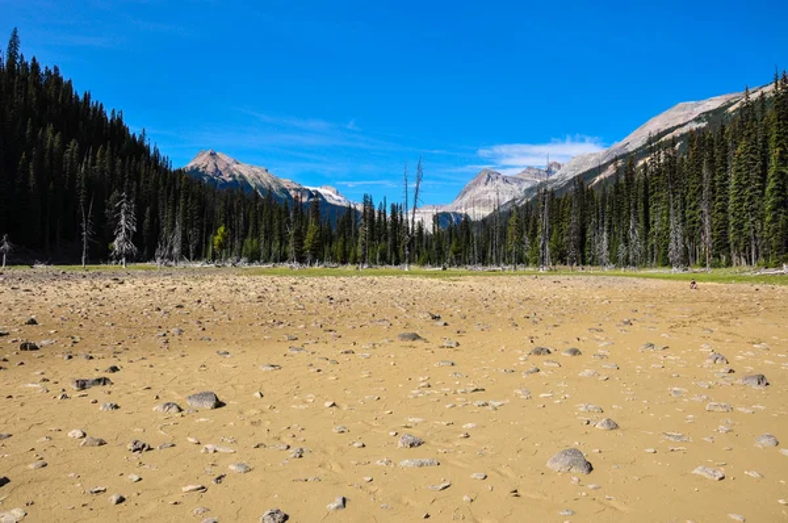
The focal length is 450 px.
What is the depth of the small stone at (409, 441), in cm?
539.8
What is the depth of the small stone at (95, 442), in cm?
527.3
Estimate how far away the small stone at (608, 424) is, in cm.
586.1
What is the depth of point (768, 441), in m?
5.199
